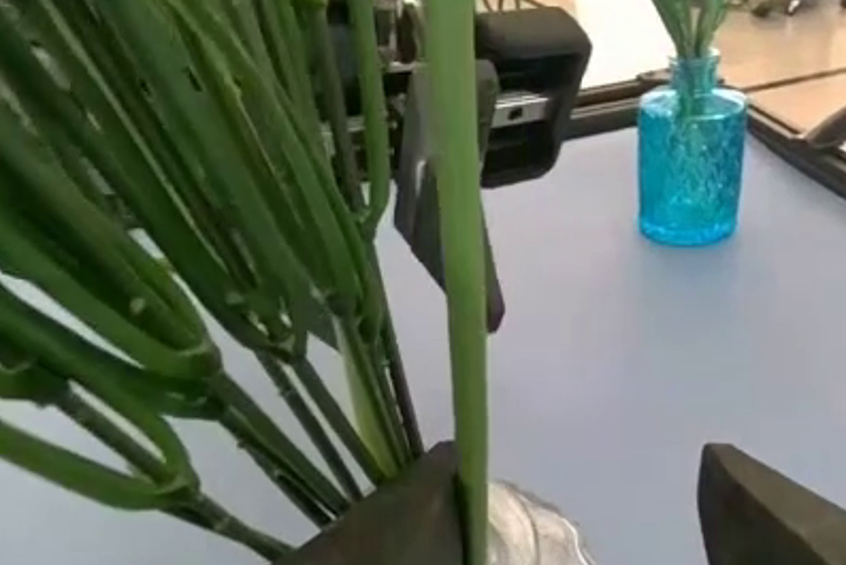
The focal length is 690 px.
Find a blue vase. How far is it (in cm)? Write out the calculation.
Position in the image: (691, 114)
Endpoints: (692, 58), (692, 244)
Size in pixels = 244 - 58 = 186 px
True size ~ 10.7 cm
Distance = focal length * true size / size in pixels = 690 * 10.7 / 186 = 39.7 cm
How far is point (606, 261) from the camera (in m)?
0.429
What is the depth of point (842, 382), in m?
0.329
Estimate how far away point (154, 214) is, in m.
0.077
